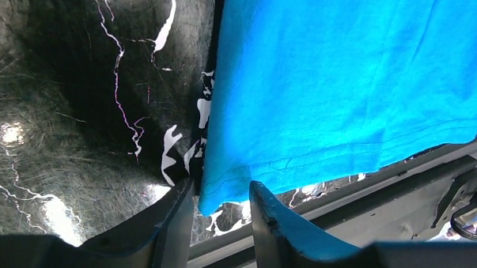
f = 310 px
(1) The blue cloth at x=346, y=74 within 5.6 cm of the fingers' ends? Yes or no?
Solution: no
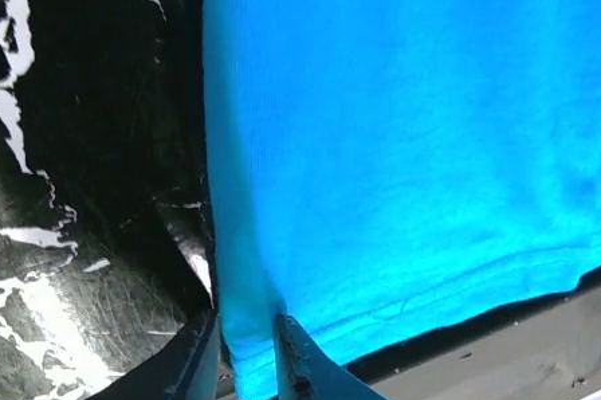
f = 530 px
(2) The blue cloth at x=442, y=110 within 20 cm of the fingers' ends? Yes or no?
Solution: yes
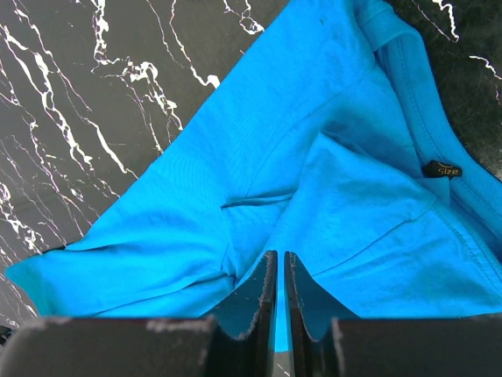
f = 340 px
(3) The blue cloth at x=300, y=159 within 17 cm of the fingers' ends? Yes or no?
Solution: yes
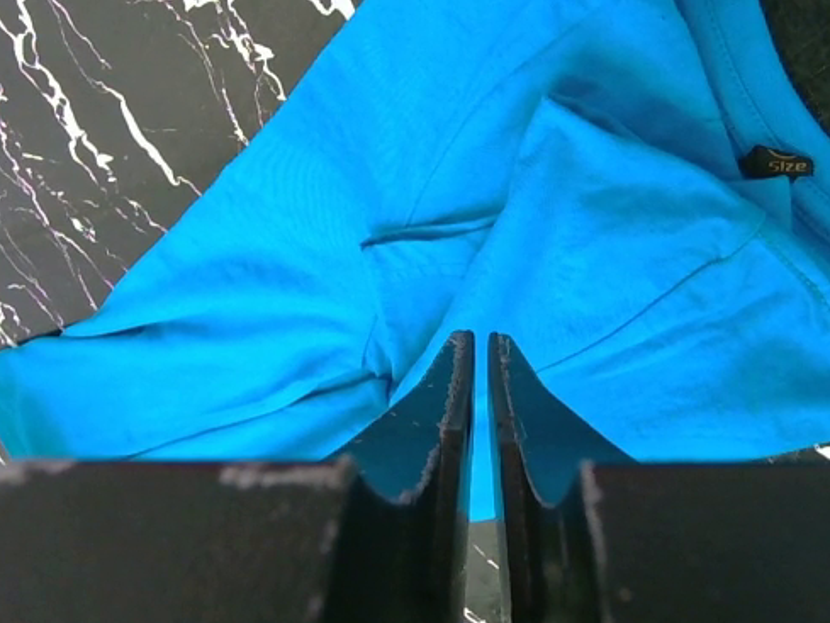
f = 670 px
(4) The blue cloth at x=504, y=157 within 9 cm of the fingers' ends? Yes or no?
Solution: no
